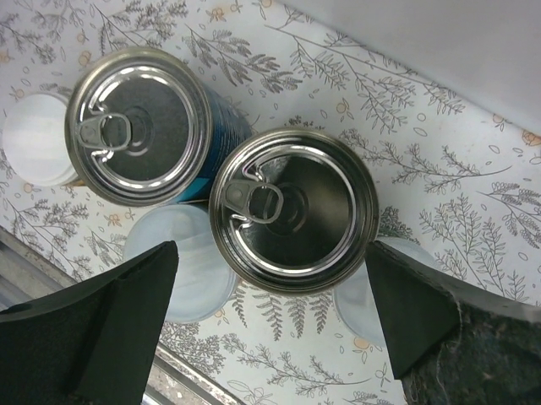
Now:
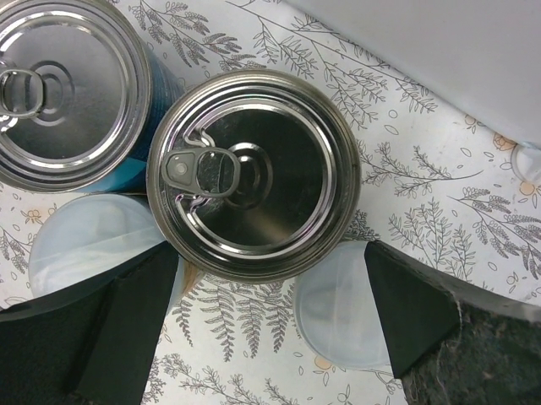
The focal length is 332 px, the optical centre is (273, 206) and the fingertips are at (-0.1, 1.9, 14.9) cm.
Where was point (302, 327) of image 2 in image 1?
[340, 312]
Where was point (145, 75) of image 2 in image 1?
[207, 113]
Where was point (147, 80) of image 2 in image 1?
[208, 117]
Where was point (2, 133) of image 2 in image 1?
[103, 163]
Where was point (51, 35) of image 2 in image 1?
[135, 86]
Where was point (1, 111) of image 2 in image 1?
[101, 146]
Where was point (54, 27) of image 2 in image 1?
[138, 79]
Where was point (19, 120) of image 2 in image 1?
[115, 152]
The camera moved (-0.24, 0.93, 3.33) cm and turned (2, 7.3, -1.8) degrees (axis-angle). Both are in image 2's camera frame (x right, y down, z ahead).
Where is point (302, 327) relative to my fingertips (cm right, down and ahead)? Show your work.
Same point in image 1: (340, 312)
Lens distortion: small
Without the rotation = (340, 312) rotated by (-2, -7.3, 1.8) degrees = (294, 324)
Shift in x = 294 − 302 = -8 px, too small to triangulate
Depth by eye ≈ 17.3 cm
Right of the camera = (x − centre x) × depth / focal length = (302 − 273) × 17.3 / 332 = 1.5 cm
Down from the camera = (y − centre y) × depth / focal length = (327 − 206) × 17.3 / 332 = 6.3 cm
From the fingertips = (right, down, depth) − fingertips = (1.5, 6.3, 17.3) − (-0.1, 1.9, 14.9) = (1.6, 4.4, 2.4) cm
Is that point where the fingertips would close? no
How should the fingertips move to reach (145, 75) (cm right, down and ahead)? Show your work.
Same point in image 1: (207, 113)
Lens distortion: small
Without the rotation = (207, 113) rotated by (-2, -7.3, 1.8) degrees = (165, 120)
Shift in y = 120 − 75 = 45 px
Pixels from centre = 120 − 206 = -86 px
Depth = (focal length × move down − pixels from centre × move ahead) / shift = (332 × 0.93 − (-86) × 3.33) / 45 = (308.76 − (-286.38)) / 45 = 595.14 / 45 = 13.2 cm
Right of the camera = (x − centre x) × depth / focal length = (145 − 273) × 13.2 / 332 = -5.1 cm
Down from the camera = (y − centre y) × depth / focal length = (75 − 206) × 13.2 / 332 = -5.2 cm
From the fingertips = (right, down, depth) − fingertips = (-5.1, -5.2, 13.2) − (-0.1, 1.9, 14.9) = (-5.0, -7.1, -1.7) cm
Is that point where the fingertips would close? no
